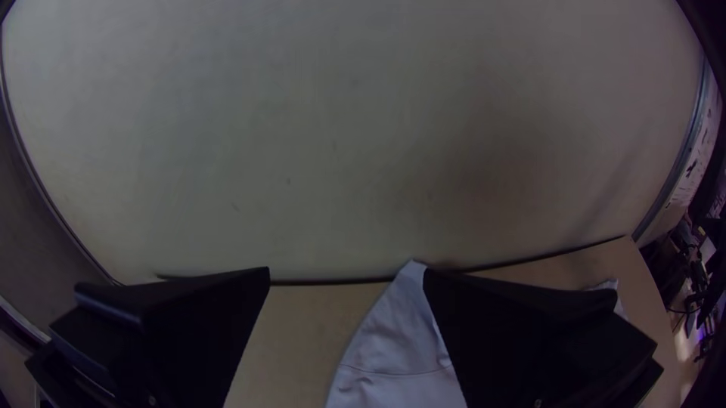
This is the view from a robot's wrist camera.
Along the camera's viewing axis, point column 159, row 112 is 19.6 cm out.
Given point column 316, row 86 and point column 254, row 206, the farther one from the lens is point column 254, row 206.
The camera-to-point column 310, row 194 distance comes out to 28.4 cm.
